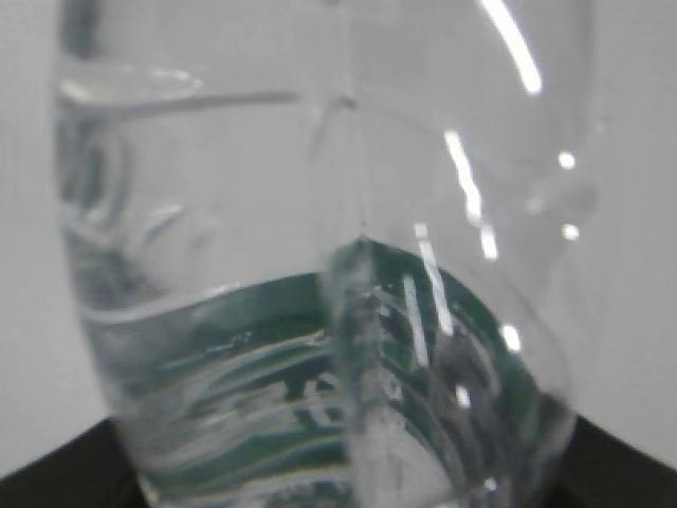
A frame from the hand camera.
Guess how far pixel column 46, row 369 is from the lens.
Its depth is about 0.293 metres.
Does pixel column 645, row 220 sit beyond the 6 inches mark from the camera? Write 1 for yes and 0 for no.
1
